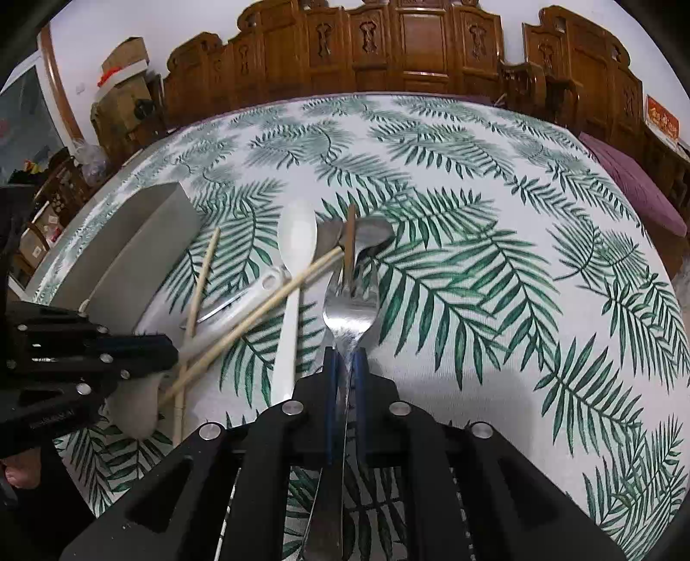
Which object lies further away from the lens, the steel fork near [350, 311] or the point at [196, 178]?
The farther one is the point at [196, 178].
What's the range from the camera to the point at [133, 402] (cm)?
It's about 11.1 centimetres away.
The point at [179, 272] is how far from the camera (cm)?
21.1 centimetres, roughly.
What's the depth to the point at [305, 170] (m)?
The point at [305, 170] sits about 0.282 metres away.
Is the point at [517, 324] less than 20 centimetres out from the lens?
yes
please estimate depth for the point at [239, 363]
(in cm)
The depth is 15.1 centimetres.
